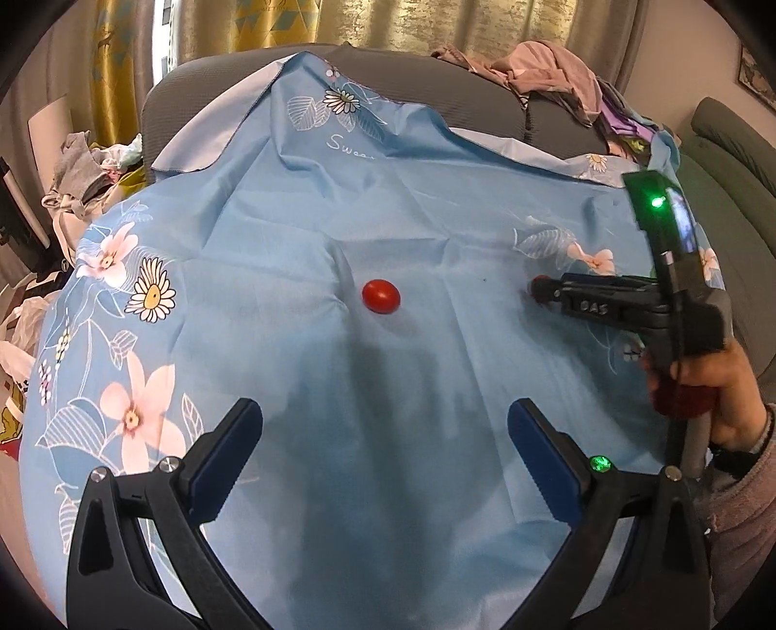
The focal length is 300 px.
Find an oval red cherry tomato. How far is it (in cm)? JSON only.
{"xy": [381, 296], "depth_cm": 22.7}
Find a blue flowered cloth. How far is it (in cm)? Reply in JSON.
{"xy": [383, 501], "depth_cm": 14.5}
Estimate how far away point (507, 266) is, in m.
0.29
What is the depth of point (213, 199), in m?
0.28
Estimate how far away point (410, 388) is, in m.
0.20
